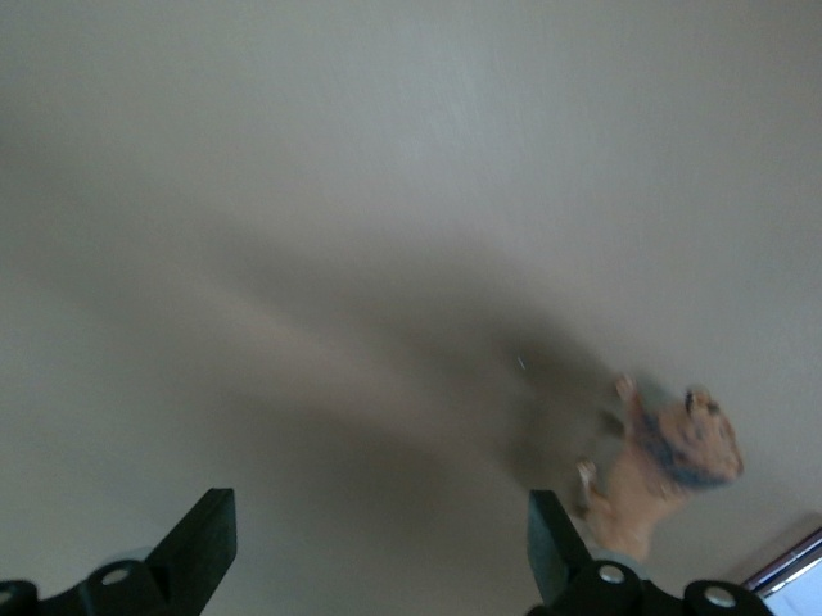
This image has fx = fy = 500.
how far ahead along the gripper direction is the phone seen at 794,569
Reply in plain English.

The forward distance from the fingertips along the gripper's axis to the phone seen at 794,569 is 9.5 cm.

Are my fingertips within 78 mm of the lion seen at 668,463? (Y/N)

N

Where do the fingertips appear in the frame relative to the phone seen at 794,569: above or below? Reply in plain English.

In the frame, the fingertips are above the phone seen at 794,569.

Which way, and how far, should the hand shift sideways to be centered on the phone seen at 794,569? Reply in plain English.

The TCP must translate sideways to align with the phone seen at 794,569, by 21.4 cm to the right.

